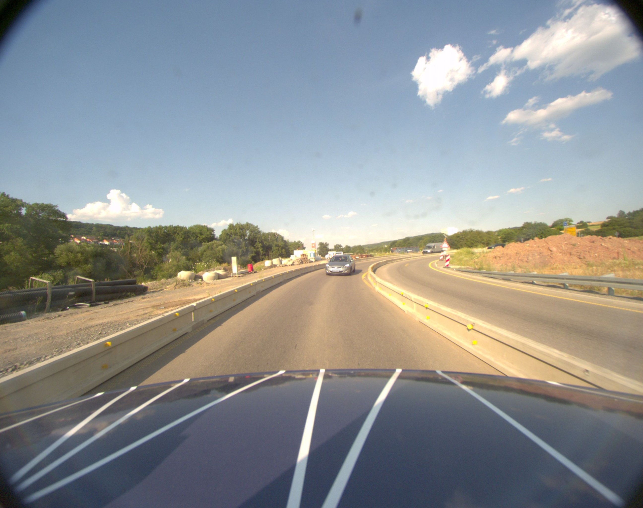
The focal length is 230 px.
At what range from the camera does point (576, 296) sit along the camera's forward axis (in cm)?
755

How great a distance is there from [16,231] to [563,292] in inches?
4507

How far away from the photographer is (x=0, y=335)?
7.13 metres

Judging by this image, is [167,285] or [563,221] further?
[563,221]

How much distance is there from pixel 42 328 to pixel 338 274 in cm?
1375

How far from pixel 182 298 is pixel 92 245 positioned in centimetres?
9728

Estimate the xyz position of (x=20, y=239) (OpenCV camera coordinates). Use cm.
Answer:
(-8610, -478, 6428)

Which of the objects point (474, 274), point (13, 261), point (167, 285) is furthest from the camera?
point (13, 261)

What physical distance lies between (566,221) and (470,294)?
58982mm

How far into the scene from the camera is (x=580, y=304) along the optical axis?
6.89 metres

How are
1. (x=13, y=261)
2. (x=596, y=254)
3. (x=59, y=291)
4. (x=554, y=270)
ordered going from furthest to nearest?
(x=13, y=261), (x=596, y=254), (x=554, y=270), (x=59, y=291)

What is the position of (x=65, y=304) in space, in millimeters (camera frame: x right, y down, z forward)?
(-11685, 2198, 10271)

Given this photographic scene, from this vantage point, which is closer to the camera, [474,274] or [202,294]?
[202,294]

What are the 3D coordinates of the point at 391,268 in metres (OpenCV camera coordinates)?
(6.94, 1.18, 22.95)

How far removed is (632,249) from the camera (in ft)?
79.8

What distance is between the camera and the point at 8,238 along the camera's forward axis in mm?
68156

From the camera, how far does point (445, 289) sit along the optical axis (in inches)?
395

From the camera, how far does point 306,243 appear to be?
61261 millimetres

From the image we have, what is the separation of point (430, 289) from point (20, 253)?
104848mm

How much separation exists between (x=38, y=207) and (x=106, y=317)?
106 m

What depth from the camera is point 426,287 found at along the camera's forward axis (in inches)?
414

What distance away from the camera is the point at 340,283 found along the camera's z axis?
12656 mm

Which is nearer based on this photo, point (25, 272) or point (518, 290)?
point (518, 290)
